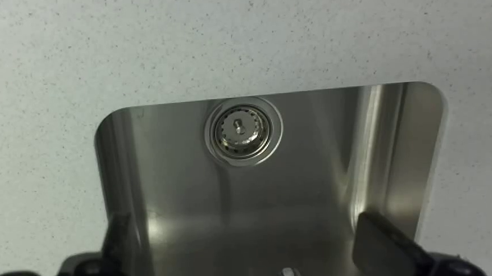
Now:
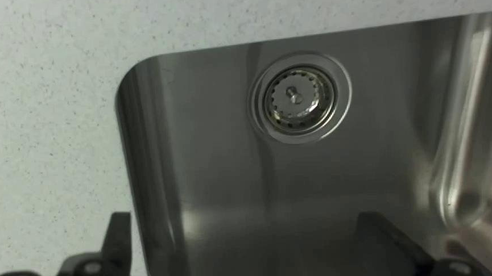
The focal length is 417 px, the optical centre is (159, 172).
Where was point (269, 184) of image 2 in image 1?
[220, 197]
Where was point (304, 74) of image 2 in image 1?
[246, 110]
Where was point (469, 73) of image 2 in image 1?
[369, 116]
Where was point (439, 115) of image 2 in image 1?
[350, 146]
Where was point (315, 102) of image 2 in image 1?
[256, 133]
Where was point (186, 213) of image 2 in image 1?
[151, 221]
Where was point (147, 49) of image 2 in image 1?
[119, 103]
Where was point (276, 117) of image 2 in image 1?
[225, 144]
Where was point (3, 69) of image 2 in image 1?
[9, 113]
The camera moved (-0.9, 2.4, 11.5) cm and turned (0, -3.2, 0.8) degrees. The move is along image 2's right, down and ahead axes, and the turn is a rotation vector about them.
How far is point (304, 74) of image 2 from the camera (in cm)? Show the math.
Match in image 1: (246, 110)
Lens distortion: small
Without the rotation = (246, 110) rotated by (0, 3.2, -0.8) degrees = (270, 108)
Disparity in x = 270 - 304 = -34 px
Pixels from centre = 270 - 159 = 111 px
Depth = (focal length * move right - pixels from centre * move ahead) / disparity = (417 * (-0.9) - 111 * 11.5) / (-34) = (-375.3 - 1276.5) / (-34) = -1651.8 / (-34) = 48.6 cm
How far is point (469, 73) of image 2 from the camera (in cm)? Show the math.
Match in image 1: (369, 116)
Lens distortion: small
Without the rotation = (369, 116) rotated by (0, 3.2, -0.8) degrees = (398, 111)
Disparity in x = 398 - 469 = -71 px
Pixels from centre = 398 - 159 = 239 px
Depth = (focal length * move right - pixels from centre * move ahead) / disparity = (417 * (-0.9) - 239 * 11.5) / (-71) = (-375.3 - 2748.5) / (-71) = -3123.8 / (-71) = 44.0 cm
